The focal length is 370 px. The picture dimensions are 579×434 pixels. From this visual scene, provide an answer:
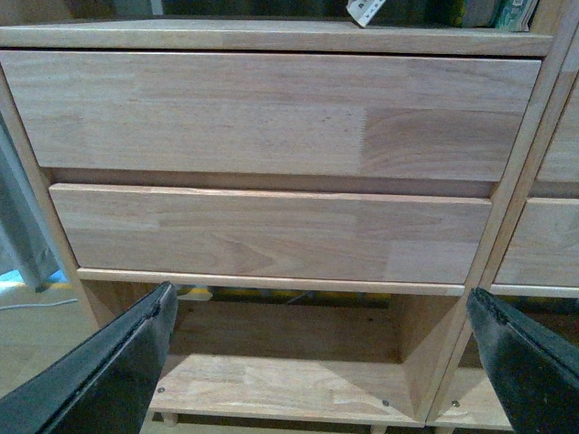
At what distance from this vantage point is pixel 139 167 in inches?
16.92

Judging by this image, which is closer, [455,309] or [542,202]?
[542,202]

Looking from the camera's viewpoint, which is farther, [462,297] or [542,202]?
[462,297]

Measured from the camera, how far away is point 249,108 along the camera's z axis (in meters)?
0.385

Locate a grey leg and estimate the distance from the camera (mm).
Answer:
(18, 226), 1029 mm

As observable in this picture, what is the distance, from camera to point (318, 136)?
39.8cm

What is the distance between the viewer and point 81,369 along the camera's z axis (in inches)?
2.60

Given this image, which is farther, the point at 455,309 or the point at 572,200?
the point at 455,309

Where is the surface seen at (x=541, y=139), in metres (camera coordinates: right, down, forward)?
(0.271, -0.083, 0.391)

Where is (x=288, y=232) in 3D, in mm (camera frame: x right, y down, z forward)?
(-2, 19, 465)

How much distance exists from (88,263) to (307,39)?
0.417 m

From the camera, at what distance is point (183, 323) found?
2.907ft

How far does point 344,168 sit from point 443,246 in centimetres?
17.2

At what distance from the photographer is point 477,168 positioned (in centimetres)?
40.9

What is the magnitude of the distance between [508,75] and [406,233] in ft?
0.662

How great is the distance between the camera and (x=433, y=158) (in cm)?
40.5

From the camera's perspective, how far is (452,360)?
594 mm

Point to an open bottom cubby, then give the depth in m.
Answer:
(289, 363), 0.791 m

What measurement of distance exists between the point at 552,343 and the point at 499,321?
0.012 meters
